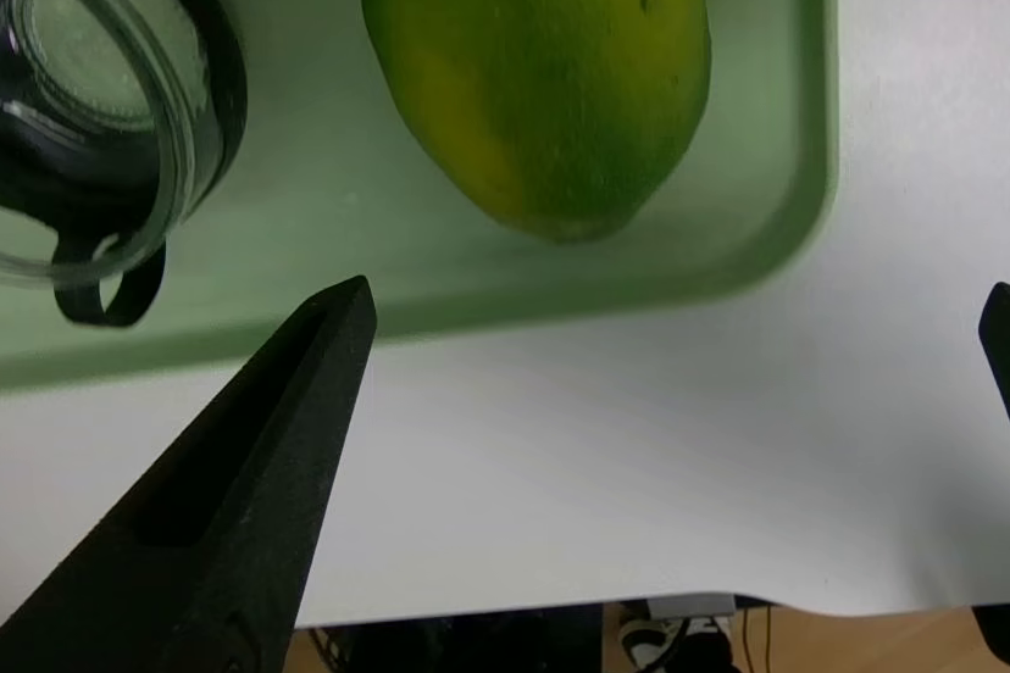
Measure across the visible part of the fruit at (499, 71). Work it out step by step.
True span ≈ 5.8 cm
Edge pixels: (383, 71), (710, 71)
Span in pixels = 710 - 383 = 327 px
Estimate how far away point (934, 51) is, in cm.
18.6
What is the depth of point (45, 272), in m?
0.168
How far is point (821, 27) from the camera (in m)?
0.176
